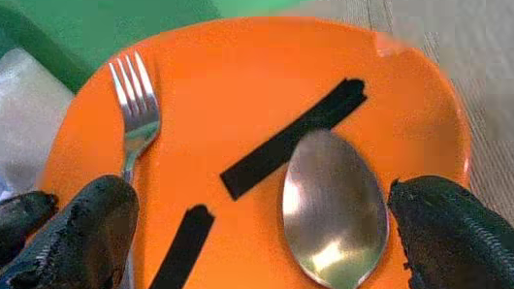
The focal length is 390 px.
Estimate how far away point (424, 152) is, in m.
0.156
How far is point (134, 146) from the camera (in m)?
0.216
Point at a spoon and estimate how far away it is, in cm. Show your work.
Pixel: (334, 215)
Edges: (297, 262), (382, 256)
Size in pixels = √((382 - 297)² + (262 - 256)²) = 85 px
Real size ≈ 3.3 cm
Depth = focal length · real size / size in pixels = 390 · 3.3 / 85 = 15.1 cm
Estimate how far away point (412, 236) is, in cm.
9.0
